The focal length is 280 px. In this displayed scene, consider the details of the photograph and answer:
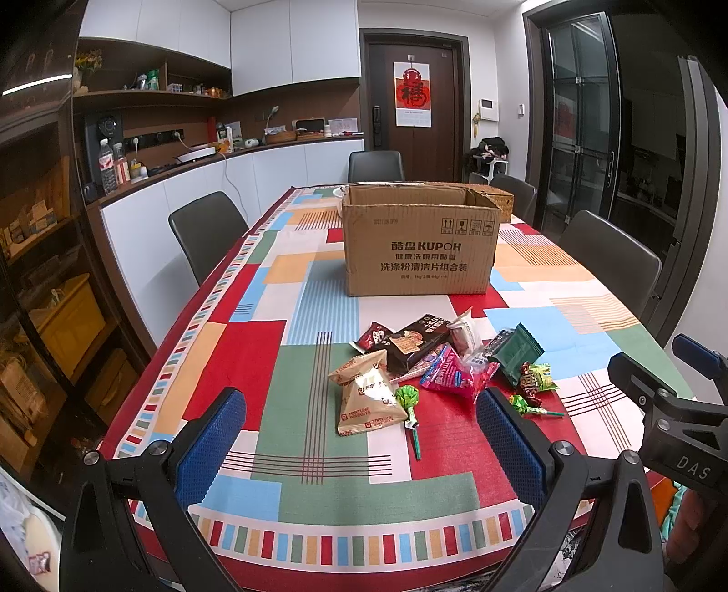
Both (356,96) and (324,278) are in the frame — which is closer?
(324,278)

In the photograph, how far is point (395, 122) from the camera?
7.066ft

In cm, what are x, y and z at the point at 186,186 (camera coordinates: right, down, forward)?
(-85.7, -60.8, 108.2)

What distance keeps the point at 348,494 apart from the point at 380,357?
13.9cm

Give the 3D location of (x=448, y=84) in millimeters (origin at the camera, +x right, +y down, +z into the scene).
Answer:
(820, -2121, 1897)

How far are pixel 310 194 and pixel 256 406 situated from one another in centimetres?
106.6

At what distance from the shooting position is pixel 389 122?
2156 mm

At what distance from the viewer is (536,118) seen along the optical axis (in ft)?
4.547

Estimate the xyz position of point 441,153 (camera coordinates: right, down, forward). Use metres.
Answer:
(0.778, -1.510, 2.327)

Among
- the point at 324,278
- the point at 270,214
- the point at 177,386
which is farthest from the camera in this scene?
the point at 270,214

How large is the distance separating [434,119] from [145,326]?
8.925 ft

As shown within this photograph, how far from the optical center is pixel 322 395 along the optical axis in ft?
0.969

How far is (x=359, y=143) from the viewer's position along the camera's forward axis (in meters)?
1.877

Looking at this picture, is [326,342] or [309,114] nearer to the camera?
[326,342]

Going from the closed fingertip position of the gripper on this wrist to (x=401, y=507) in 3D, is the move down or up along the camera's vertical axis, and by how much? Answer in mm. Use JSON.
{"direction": "down", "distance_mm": 130}

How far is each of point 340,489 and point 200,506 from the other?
13.7 centimetres

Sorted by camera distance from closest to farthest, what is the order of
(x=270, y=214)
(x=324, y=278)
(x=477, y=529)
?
1. (x=477, y=529)
2. (x=324, y=278)
3. (x=270, y=214)

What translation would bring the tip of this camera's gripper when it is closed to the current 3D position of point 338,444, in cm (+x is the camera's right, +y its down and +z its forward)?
(-2.2, 9.4, 11.6)

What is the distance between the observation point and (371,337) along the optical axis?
345 mm

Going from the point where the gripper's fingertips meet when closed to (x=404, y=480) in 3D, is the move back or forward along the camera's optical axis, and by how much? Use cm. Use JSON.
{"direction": "forward", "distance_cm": 8.1}

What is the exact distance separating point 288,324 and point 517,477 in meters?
0.370

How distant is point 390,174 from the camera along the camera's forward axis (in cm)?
176.6

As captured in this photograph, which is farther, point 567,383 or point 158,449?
point 567,383

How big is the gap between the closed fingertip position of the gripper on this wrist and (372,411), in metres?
0.139

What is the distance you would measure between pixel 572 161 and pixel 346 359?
78.19 inches

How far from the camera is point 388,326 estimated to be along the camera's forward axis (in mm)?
386

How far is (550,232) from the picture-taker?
1.715 m
